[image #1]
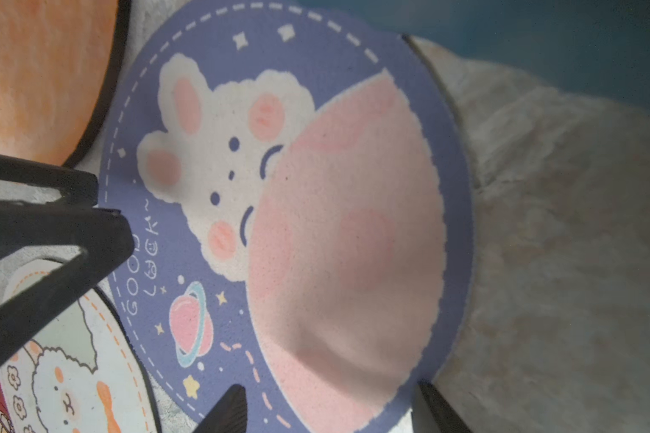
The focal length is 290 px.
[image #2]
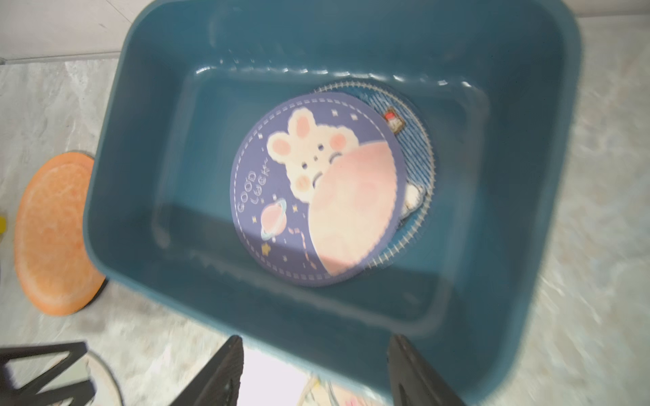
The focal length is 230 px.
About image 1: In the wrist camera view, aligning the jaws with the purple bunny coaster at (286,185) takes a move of 18 mm to the left and 53 mm up.
